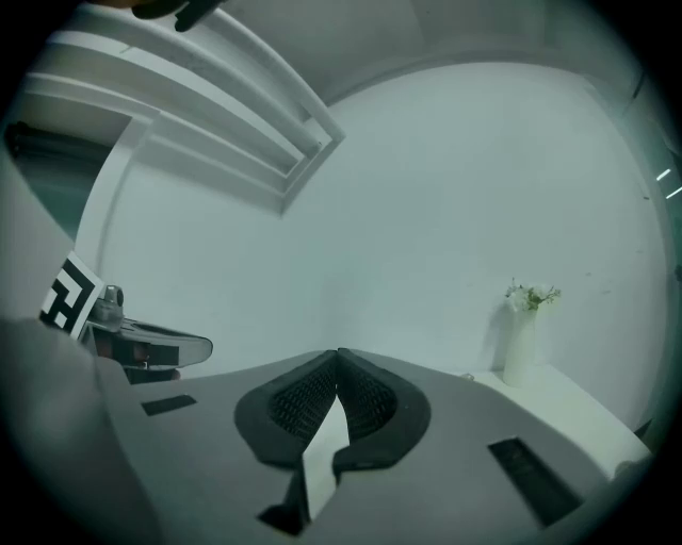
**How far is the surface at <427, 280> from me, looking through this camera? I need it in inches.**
22.5

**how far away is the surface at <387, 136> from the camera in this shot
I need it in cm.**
70.9

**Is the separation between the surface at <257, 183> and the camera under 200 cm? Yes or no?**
Yes.

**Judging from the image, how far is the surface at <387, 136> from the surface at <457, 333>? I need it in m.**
0.996

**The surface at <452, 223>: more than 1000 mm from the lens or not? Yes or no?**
No.

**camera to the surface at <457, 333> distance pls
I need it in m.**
0.492

